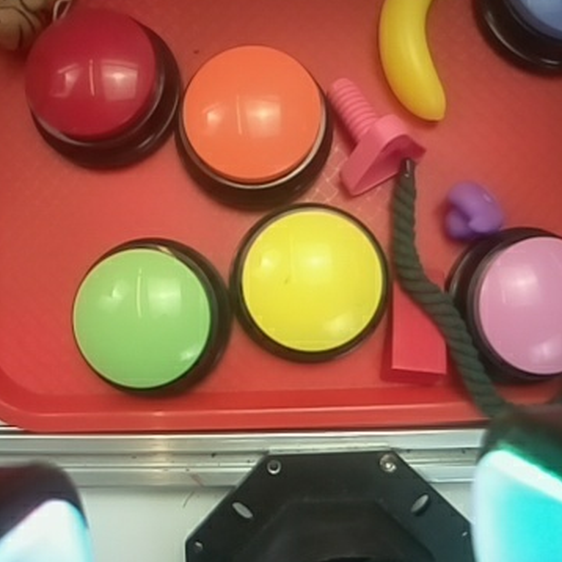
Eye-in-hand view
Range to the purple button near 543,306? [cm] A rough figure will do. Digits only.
26
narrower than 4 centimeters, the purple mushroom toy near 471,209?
Yes
